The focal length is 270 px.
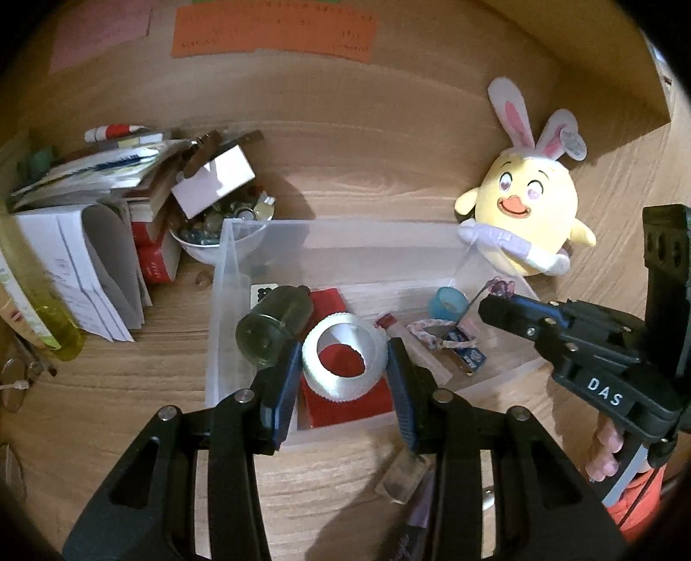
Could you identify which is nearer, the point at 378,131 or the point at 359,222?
the point at 359,222

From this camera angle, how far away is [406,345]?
0.208m

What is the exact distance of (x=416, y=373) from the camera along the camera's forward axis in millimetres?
89

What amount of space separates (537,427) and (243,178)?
0.247 meters

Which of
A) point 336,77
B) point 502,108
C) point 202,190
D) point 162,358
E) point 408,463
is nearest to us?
point 408,463

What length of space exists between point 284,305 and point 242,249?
7.4 cm

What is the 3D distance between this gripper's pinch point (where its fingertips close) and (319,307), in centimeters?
10.4

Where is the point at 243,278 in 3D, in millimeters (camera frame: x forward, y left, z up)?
(220, 88, 0)

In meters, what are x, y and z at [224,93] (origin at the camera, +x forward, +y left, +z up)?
(0.198, 0.122, 0.186)

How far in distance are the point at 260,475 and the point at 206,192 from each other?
0.224 metres

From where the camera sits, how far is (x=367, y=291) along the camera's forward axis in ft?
0.882

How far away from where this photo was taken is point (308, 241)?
0.715ft

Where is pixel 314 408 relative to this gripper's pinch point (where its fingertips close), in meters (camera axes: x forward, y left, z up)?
(0.022, 0.019, -0.046)

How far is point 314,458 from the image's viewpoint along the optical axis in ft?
0.491

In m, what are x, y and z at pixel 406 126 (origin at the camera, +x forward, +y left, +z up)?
(0.280, -0.074, 0.187)

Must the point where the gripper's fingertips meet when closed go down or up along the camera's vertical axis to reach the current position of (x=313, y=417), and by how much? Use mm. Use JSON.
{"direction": "down", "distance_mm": 52}

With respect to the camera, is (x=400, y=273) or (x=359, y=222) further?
(x=400, y=273)

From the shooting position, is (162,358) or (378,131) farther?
(378,131)

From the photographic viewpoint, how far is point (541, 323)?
0.113 metres

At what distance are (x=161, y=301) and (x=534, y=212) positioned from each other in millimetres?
424

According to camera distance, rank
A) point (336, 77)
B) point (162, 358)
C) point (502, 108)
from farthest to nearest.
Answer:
point (502, 108) > point (336, 77) > point (162, 358)

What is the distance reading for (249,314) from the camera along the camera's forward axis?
148 millimetres

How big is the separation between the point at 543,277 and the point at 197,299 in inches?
19.27

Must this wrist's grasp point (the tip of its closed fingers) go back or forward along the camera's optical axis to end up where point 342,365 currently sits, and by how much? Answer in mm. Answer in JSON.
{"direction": "forward", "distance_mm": 50}

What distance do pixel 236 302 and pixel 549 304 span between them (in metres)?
0.214

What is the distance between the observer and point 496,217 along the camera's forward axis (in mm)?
297

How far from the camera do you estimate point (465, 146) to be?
0.315 meters
